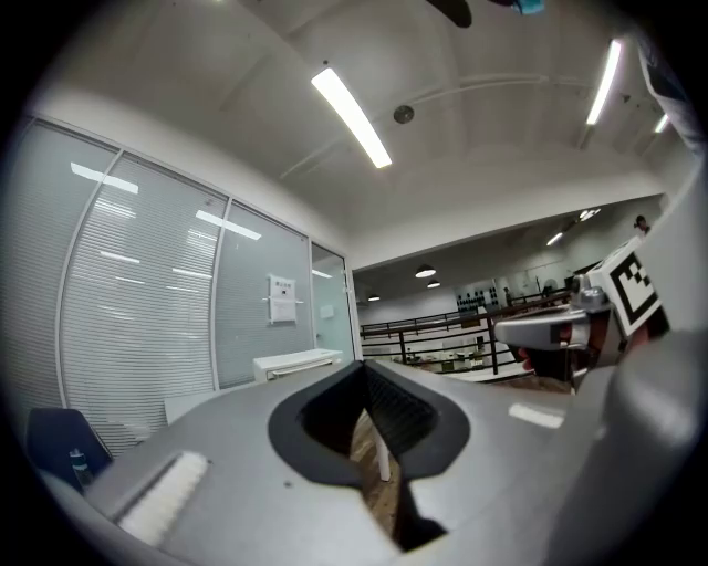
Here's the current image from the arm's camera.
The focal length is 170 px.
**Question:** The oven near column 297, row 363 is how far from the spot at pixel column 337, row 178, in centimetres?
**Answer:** Approximately 291.4 centimetres.

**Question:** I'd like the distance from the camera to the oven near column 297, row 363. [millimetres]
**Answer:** Roughly 659 millimetres from the viewpoint.

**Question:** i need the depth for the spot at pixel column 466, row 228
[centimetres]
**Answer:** It's about 206.3 centimetres away.

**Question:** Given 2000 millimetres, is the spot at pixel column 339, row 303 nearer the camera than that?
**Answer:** No.

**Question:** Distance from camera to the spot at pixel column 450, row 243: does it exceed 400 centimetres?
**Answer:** No.

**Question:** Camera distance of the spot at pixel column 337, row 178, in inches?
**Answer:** The camera is 103.6 inches from the spot at pixel column 337, row 178.

